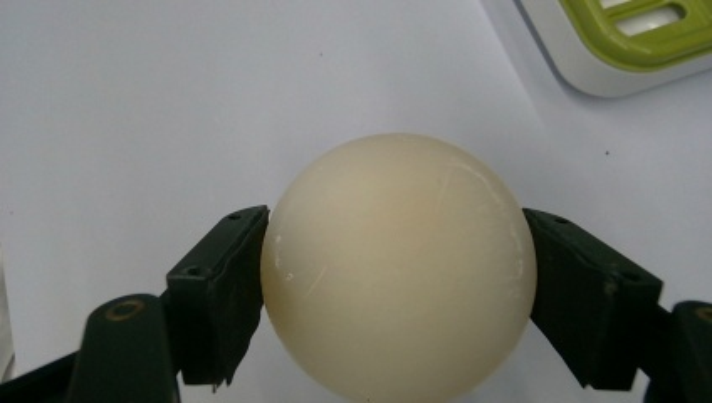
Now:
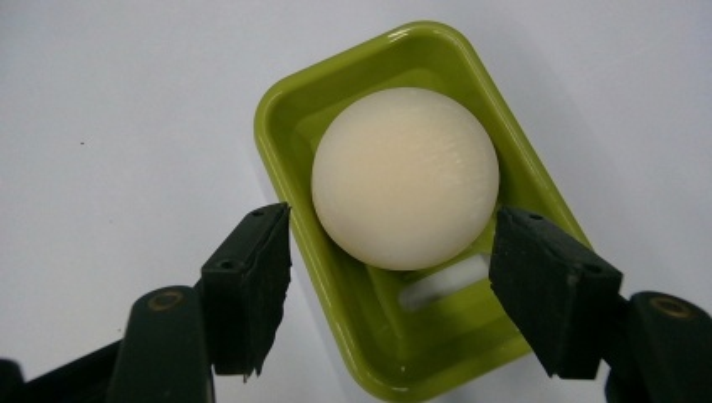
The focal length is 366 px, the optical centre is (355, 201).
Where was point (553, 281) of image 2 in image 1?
on the gripper
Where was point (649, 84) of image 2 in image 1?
out of view
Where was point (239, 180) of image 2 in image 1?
out of view
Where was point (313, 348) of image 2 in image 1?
[510, 82]
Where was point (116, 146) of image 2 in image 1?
out of view
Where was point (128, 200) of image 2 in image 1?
out of view
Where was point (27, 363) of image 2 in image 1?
[228, 80]
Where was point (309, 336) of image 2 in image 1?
[506, 72]
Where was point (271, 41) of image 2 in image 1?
out of view
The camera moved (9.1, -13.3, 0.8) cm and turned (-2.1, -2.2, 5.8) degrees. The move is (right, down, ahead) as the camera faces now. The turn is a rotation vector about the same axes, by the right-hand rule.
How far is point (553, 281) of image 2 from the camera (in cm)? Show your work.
Same point in image 1: it moves with the camera, so can't triangulate
Estimated depth ~ 7.3 cm
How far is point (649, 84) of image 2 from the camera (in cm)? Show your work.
Same point in image 1: out of view, so can't triangulate
Estimated depth ~ 16.9 cm
